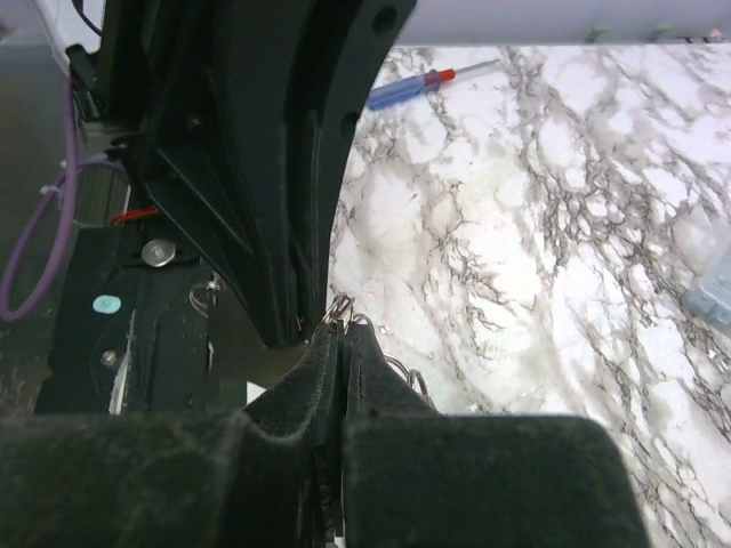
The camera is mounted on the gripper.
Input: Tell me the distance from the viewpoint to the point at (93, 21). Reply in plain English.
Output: The point at (93, 21) lies at roughly 31 centimeters from the camera.
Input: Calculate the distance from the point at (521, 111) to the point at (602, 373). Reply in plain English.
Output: In the real scene, the point at (521, 111) and the point at (602, 373) are separated by 33 centimeters, point to point.
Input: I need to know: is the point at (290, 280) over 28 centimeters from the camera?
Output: no
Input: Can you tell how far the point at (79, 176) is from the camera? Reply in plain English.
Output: From where the picture was taken, the point at (79, 176) is about 45 centimeters away.
